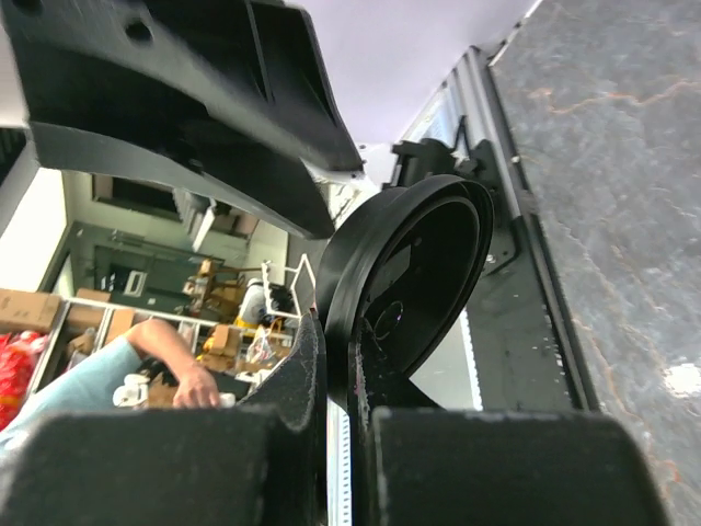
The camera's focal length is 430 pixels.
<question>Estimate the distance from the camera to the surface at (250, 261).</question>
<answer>6.0 metres</answer>
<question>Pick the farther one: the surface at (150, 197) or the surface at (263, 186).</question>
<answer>The surface at (150, 197)</answer>
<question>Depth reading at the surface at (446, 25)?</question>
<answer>0.7 metres</answer>
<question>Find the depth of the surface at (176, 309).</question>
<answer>5.3 metres</answer>
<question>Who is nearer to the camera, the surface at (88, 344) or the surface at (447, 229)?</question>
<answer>The surface at (447, 229)</answer>
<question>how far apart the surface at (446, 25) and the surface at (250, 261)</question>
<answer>5.5 metres</answer>
